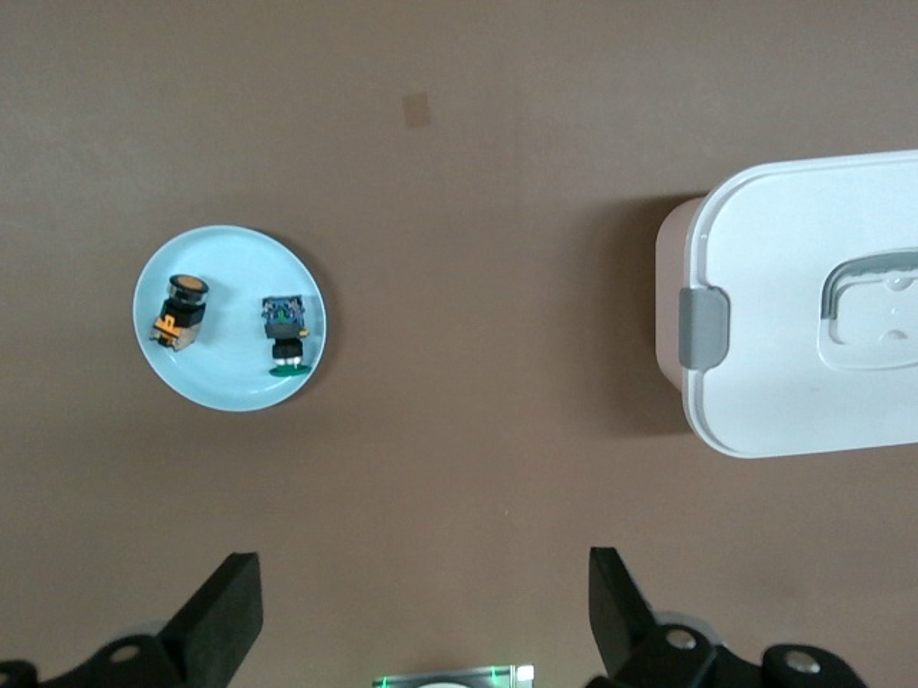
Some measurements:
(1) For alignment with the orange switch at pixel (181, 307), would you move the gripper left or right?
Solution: left
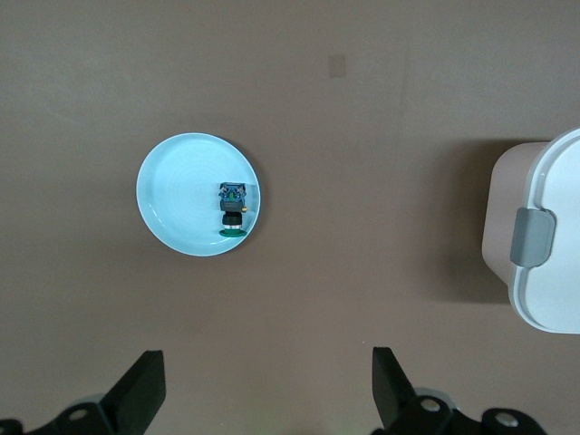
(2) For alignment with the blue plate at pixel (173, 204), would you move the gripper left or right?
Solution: left
